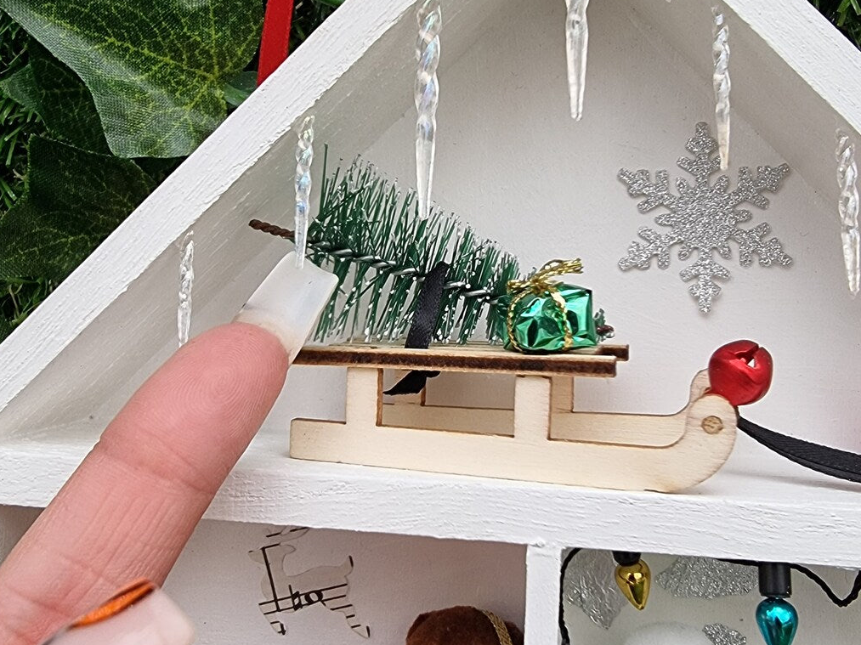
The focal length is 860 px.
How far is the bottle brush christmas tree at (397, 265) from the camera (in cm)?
11.8
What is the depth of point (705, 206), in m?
0.132
